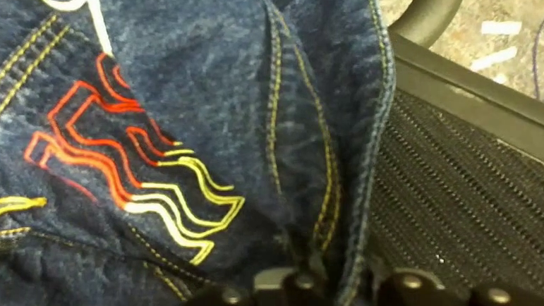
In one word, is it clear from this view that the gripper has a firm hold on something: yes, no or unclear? Unclear
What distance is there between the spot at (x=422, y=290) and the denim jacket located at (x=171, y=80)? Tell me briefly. I get 4.0 inches.
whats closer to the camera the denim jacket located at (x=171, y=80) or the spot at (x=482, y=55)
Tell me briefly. I'd say the denim jacket located at (x=171, y=80).
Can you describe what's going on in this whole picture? A dark blue denim garment with yellow stitching and a wavy red and yellow design fills most of the view. It lies beside a dark, ribbed mesh surface with a frame, which looks like part of a chair. Dark gripper parts show along the bottom edge, and a patch of floor with some white pieces is visible at the top right.
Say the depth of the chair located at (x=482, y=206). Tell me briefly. Looks like 8.1 inches.
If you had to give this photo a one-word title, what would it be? Denim
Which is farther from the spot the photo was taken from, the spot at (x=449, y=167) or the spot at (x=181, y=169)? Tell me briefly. I think the spot at (x=449, y=167).
